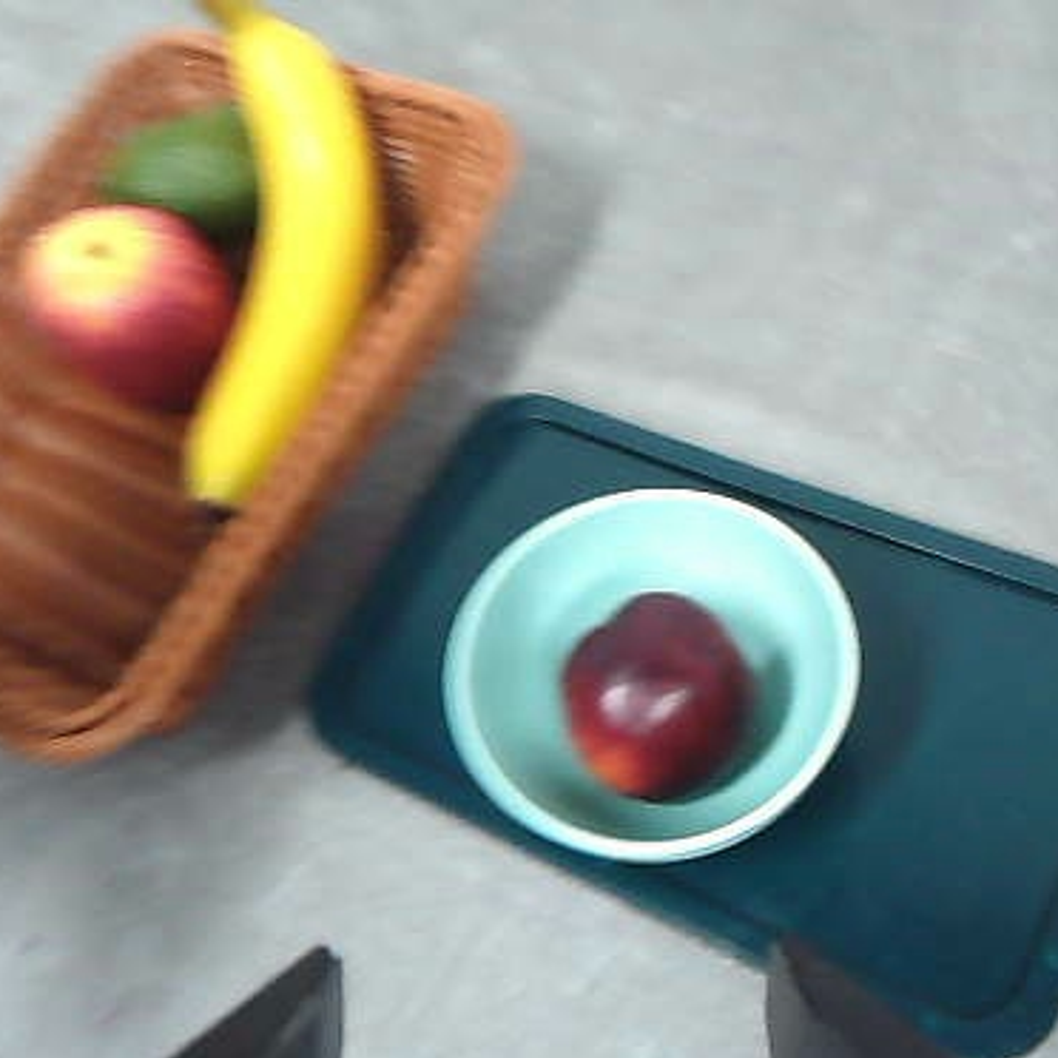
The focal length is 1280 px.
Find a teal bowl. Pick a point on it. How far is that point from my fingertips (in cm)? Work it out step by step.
Where the fingertips would meet: pixel (559, 987), depth ≈ 12.3 cm
Teal bowl: pixel (783, 610), depth ≈ 40.9 cm
Ahead = object depth - fingertip depth = 40.9 - 12.3 = 28.6 cm
Right of the fingertips ≈ 7.4 cm
Down from the fingertips ≈ -5.2 cm
Total distance = sqrt(ahead^2 + right^2 + down^2) = sqrt(28.6^2 + 7.4^2 + (-5.2)^2) = 30.0 cm
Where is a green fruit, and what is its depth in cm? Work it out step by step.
Position in the image: (189, 169)
Edge pixels: (130, 137), (257, 187)
Size in pixels = sqrt((257 - 130)^2 + (187 - 137)^2) = 136 px
Real size ≈ 5.5 cm
Distance from the camera = focal length * real size / size in pixels = 1280 * 5.5 / 136 = 51.8 cm
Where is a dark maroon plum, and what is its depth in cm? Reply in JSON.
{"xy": [655, 692], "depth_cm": 37.4}
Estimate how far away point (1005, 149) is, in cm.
51.2
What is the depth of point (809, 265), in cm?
50.6
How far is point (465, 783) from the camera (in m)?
0.439
